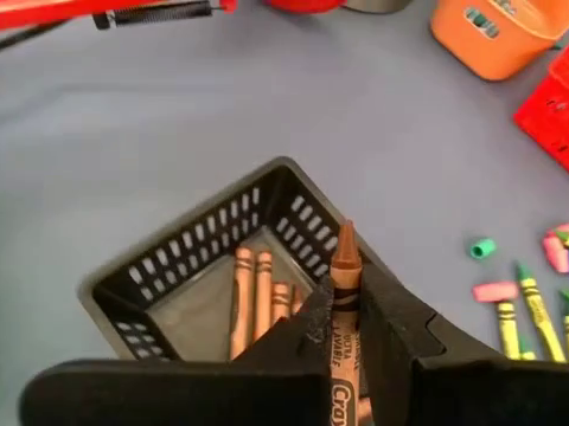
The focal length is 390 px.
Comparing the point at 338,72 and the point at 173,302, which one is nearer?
the point at 173,302

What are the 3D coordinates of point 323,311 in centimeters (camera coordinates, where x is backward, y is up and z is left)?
(-7.5, -1.9, -0.8)

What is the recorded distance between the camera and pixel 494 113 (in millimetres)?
317

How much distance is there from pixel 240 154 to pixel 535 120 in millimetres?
236

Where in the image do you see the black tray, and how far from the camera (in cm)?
[166, 310], 20.2 cm

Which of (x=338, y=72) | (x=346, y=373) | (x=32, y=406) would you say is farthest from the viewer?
(x=338, y=72)

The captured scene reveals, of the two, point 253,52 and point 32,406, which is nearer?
point 32,406

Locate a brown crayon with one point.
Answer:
(339, 310)

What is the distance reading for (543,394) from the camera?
34mm

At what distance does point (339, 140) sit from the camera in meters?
0.273

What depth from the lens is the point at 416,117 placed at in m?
0.297

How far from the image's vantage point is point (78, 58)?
255mm

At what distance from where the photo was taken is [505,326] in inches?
9.32

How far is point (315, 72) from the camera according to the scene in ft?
0.962

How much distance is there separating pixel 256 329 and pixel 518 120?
27.3 centimetres

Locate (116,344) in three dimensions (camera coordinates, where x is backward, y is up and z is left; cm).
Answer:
(-14.6, -5.0, 6.4)

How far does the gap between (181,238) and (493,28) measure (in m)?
0.283

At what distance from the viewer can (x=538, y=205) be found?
0.288 m

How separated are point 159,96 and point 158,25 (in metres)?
0.064
